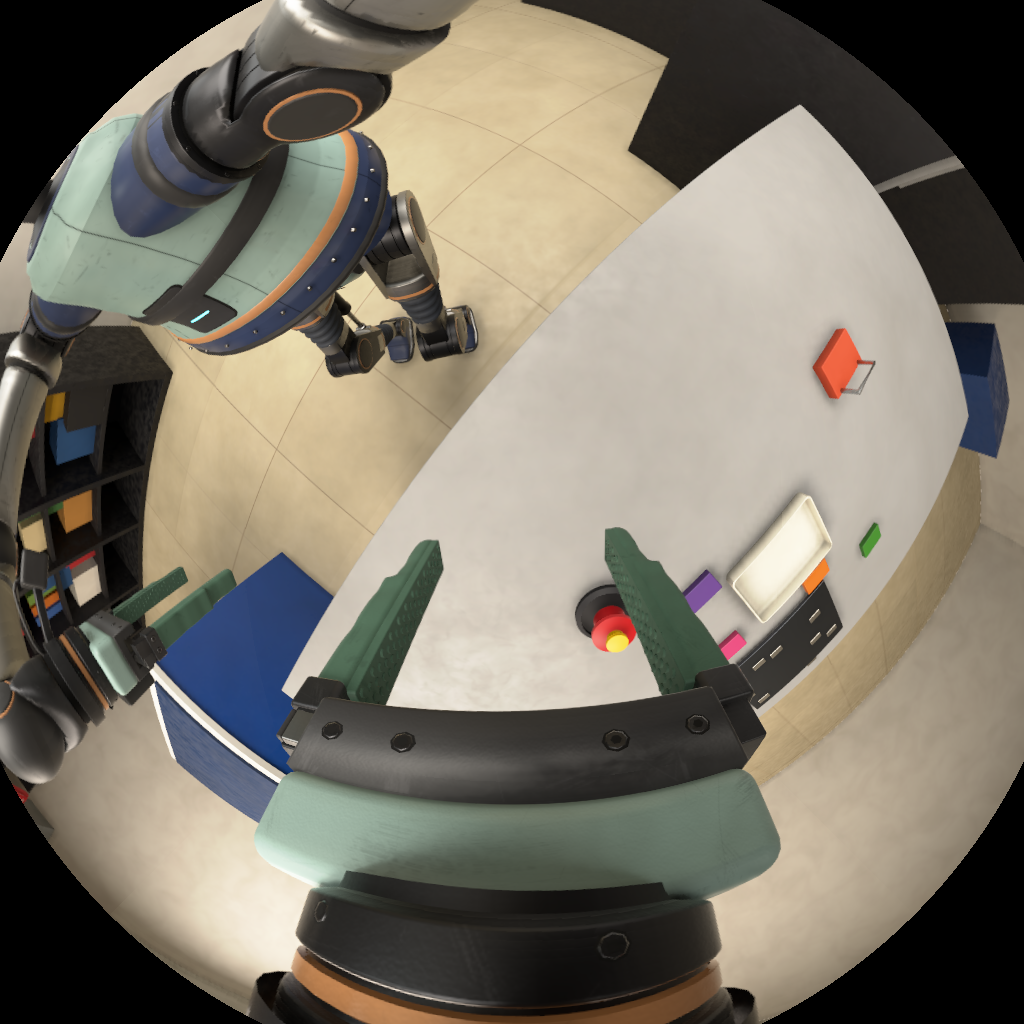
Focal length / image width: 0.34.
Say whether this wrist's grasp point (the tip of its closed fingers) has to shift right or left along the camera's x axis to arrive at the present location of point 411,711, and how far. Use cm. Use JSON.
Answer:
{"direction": "left", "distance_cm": 2.4}

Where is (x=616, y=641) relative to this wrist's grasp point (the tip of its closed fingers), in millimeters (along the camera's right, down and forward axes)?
(120, 137, 212)

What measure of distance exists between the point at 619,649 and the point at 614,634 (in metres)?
0.023

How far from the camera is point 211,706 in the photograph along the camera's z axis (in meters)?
0.725

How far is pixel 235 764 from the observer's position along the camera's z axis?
71.6 cm

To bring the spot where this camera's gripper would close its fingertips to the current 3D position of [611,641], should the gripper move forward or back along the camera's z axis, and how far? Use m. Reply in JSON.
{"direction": "forward", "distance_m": 0.214}

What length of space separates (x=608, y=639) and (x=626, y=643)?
0.080 ft

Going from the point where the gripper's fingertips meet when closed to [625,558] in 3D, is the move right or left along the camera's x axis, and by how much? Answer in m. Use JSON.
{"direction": "right", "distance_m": 0.040}

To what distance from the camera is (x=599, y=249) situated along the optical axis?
3.434 feet

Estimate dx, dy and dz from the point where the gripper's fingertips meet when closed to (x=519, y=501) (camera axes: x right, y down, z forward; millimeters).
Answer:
(4, -31, 241)

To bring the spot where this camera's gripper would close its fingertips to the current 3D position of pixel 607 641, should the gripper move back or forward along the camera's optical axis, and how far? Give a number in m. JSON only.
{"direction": "forward", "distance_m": 0.216}

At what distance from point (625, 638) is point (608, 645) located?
22mm

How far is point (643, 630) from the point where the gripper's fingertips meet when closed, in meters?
0.079

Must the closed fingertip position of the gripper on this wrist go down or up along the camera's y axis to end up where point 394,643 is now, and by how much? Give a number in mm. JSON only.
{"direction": "down", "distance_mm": 24}

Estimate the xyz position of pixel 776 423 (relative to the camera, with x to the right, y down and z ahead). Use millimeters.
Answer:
(358, -120, 358)

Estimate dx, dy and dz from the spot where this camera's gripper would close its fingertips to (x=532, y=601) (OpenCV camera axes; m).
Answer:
(0.023, 0.102, 0.286)

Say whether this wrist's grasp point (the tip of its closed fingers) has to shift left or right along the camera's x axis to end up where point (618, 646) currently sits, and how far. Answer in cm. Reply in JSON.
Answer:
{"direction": "right", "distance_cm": 12.4}

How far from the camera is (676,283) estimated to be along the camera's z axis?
31.3 cm

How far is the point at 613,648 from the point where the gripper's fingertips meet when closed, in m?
0.287

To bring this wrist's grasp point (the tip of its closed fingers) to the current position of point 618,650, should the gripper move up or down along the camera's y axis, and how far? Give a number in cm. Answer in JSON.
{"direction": "down", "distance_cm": 15.2}
